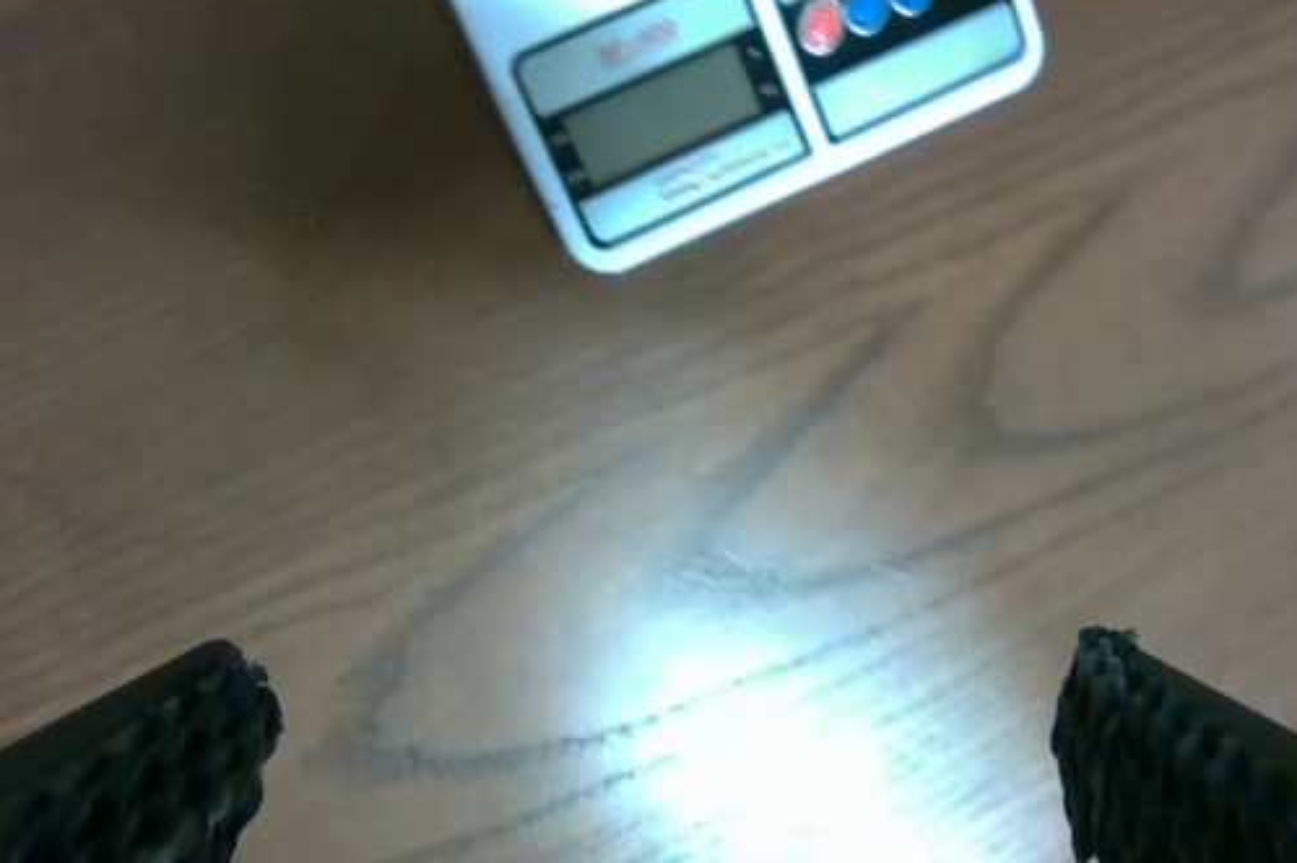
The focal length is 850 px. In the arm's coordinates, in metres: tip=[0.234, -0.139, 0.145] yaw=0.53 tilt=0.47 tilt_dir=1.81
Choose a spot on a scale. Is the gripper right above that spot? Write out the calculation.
Scale: pixel (718, 61)
Spot straight below the gripper: (589, 507)
Offset right in the picture ≈ 0.033 m
Offset up in the picture ≈ 0.124 m
Picture right, in the arm's axes = (cos(yaw), sin(yaw)) = (cos(0.53), sin(0.53)) = (0.863, 0.506)
Picture up, in the arm's axes = (-sin(yaw), cos(yaw)) = (-0.506, 0.863)
Move = offset right × picture right + offset up × picture up = 0.033 × (0.863, 0.506) + 0.124 × (-0.506, 0.863) = (-0.034, 0.124) m
Target = tip + move = (0.234, -0.139) + (-0.034, 0.124) = (0.200, -0.015) m
Distance to move = √((-0.034)² + 0.124²) = 0.129 m
Lined up (within 0.02 m)? 0.129 ≥ 0.02, so no
